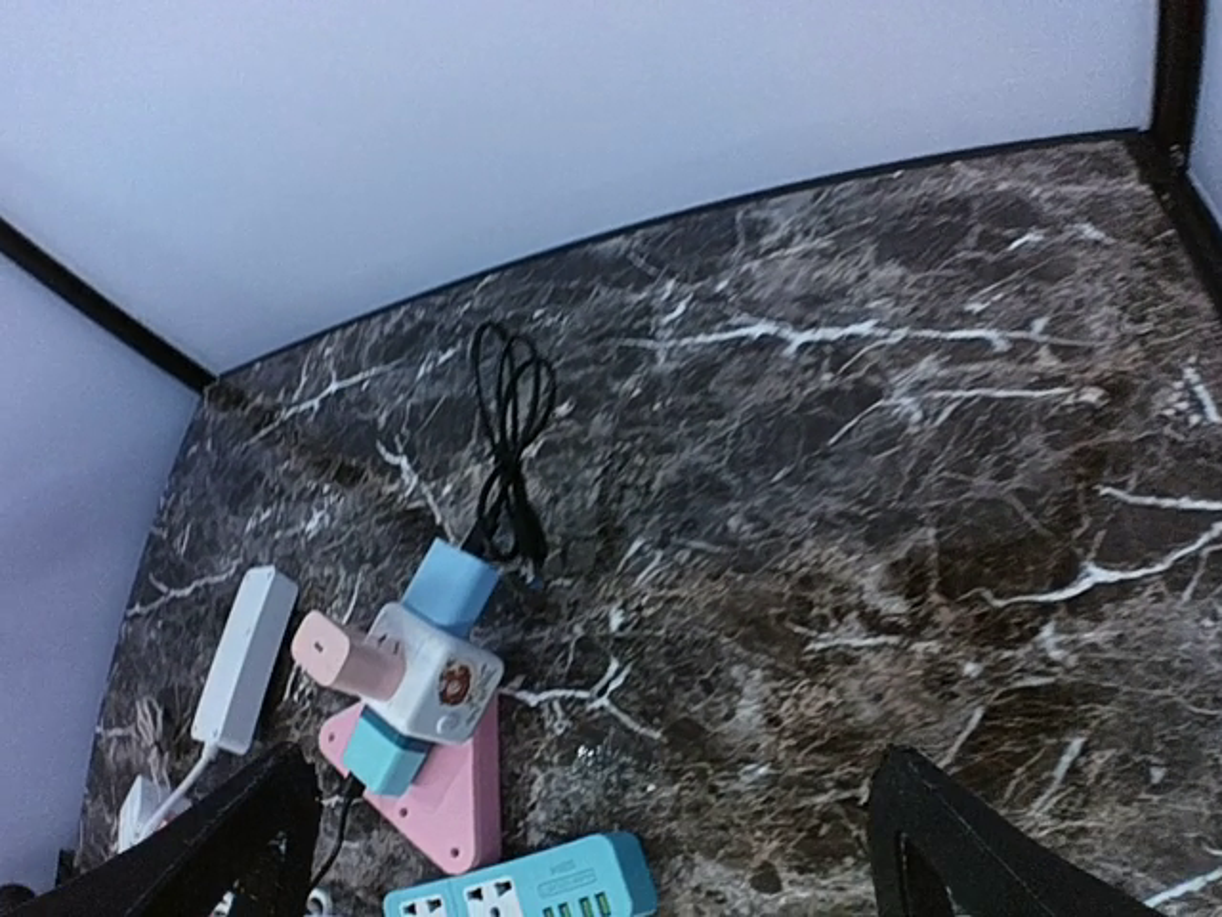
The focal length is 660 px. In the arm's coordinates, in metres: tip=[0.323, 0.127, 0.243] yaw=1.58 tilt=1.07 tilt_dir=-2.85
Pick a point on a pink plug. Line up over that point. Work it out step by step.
Pink plug: at (337, 658)
Going straight down, the gripper lands at: (820, 800)
Offset right in the picture ~ -0.191 m
Offset up in the picture ~ 0.065 m
Picture right, in the arm's axes = (cos(yaw), sin(yaw)) = (cos(1.58), sin(1.58)) = (-0.009, 1.000)
Picture up, in the arm's axes = (-sin(yaw), cos(yaw)) = (-1.000, -0.009)
Move = offset right * picture right + offset up * picture up = -0.191 * (-0.009, 1.000) + 0.065 * (-1.000, -0.009) = (-0.063, -0.192) m
Goal = tip + move = (0.323, 0.127) + (-0.063, -0.192) = (0.260, -0.065) m
Length of the move = sqrt((-0.063)**2 + (-0.192)**2) = 0.202 m
Lined up already (within 0.02 m)? 0.202 >= 0.02, so no
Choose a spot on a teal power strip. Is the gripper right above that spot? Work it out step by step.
Teal power strip: at (592, 877)
Going straight down, the gripper lands at: (820, 800)
Offset right in the picture ~ -0.107 m
Offset up in the picture ~ -0.033 m
Picture right, in the arm's axes = (cos(yaw), sin(yaw)) = (cos(1.58), sin(1.58)) = (-0.009, 1.000)
Picture up, in the arm's axes = (-sin(yaw), cos(yaw)) = (-1.000, -0.009)
Move = offset right * picture right + offset up * picture up = -0.107 * (-0.009, 1.000) + (-0.033) * (-1.000, -0.009) = (0.034, -0.107) m
Goal = tip + move = (0.323, 0.127) + (0.034, -0.107) = (0.357, 0.020) m
Length of the move = sqrt(0.034**2 + (-0.107)**2) = 0.112 m
Lined up (within 0.02 m)? 0.112 >= 0.02, so no
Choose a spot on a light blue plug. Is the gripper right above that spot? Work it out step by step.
Light blue plug: at (451, 587)
Going straight down, the gripper lands at: (820, 800)
Offset right in the picture ~ -0.168 m
Offset up in the picture ~ 0.117 m
Picture right, in the arm's axes = (cos(yaw), sin(yaw)) = (cos(1.58), sin(1.58)) = (-0.009, 1.000)
Picture up, in the arm's axes = (-sin(yaw), cos(yaw)) = (-1.000, -0.009)
Move = offset right * picture right + offset up * picture up = -0.168 * (-0.009, 1.000) + 0.117 * (-1.000, -0.009) = (-0.115, -0.169) m
Goal = tip + move = (0.323, 0.127) + (-0.115, -0.169) = (0.208, -0.042) m
Length of the move = sqrt((-0.115)**2 + (-0.169)**2) = 0.204 m
Lined up (within 0.02 m)? 0.204 >= 0.02, so no
